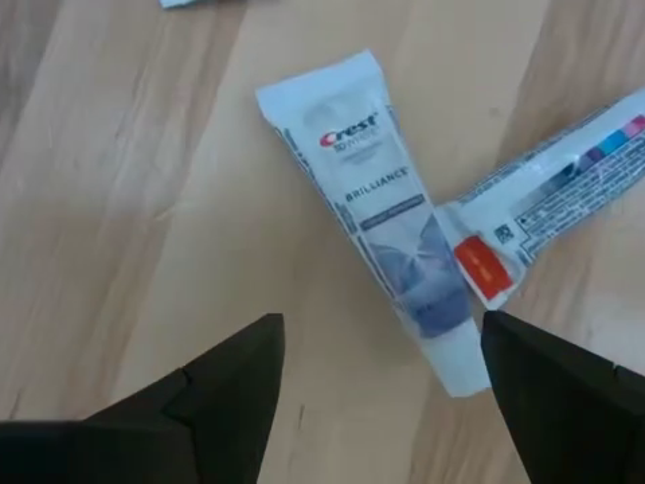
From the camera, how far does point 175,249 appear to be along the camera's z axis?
129 millimetres

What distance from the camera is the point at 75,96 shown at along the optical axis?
124 mm

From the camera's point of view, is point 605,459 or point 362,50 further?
point 362,50

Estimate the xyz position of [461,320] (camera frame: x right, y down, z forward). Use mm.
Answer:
(41, 23, 125)

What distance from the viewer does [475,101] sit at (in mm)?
142

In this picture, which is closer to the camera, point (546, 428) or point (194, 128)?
point (546, 428)

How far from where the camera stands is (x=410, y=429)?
14.4cm

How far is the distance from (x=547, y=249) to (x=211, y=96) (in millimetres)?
122

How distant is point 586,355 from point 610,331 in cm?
10.0

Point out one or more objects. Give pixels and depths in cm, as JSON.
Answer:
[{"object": "travel size toiletries", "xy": [379, 221], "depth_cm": 12.1}]

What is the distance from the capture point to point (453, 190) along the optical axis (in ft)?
0.47

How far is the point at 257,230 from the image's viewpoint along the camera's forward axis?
133 mm

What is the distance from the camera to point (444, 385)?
14.4 centimetres

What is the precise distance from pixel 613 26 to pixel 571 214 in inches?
3.20

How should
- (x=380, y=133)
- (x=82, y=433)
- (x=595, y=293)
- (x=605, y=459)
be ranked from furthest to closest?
(x=595, y=293) → (x=380, y=133) → (x=605, y=459) → (x=82, y=433)

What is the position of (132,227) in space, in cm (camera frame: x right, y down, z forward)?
(-5.4, -0.4, 12.7)

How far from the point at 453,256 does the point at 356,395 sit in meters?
0.06

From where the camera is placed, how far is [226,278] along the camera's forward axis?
0.433 ft
